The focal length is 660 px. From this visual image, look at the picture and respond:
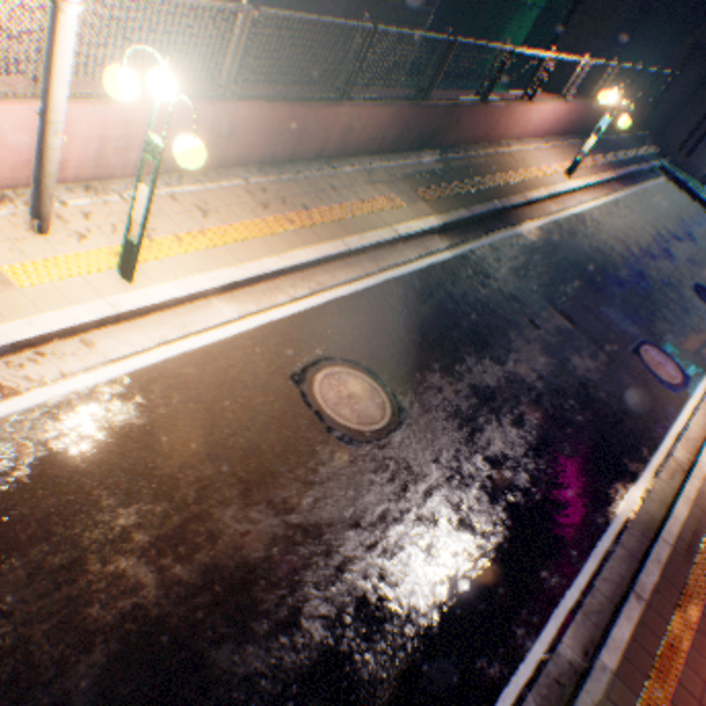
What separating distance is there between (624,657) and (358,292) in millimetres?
6217

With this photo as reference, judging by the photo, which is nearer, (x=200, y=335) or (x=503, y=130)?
(x=200, y=335)

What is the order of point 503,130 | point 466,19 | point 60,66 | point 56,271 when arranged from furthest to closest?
point 466,19 → point 503,130 → point 56,271 → point 60,66

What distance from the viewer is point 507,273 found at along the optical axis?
13.0 meters

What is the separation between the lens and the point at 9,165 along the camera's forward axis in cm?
785

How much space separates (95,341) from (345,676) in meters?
4.28

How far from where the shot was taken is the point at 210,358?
7.79m

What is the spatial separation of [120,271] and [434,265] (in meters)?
5.70

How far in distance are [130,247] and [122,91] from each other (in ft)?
5.30

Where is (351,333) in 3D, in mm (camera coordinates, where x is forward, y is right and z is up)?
(9326, 23, 198)

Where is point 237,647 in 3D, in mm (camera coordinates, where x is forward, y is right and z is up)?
(5321, -978, -2508)

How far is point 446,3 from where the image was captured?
1470 inches

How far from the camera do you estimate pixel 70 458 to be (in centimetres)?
608

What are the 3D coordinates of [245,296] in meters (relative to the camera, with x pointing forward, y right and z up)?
(8.87, -1.34, 0.64)

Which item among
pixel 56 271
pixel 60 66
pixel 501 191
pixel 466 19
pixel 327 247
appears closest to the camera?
pixel 60 66

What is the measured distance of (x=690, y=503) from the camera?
9.53 meters

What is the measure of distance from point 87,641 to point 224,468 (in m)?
2.17

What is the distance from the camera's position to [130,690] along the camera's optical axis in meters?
4.76

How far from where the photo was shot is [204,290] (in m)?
8.31

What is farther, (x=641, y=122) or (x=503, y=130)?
(x=641, y=122)

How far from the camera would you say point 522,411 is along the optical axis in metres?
9.75

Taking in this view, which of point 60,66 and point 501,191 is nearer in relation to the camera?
point 60,66

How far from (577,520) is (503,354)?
3235 millimetres
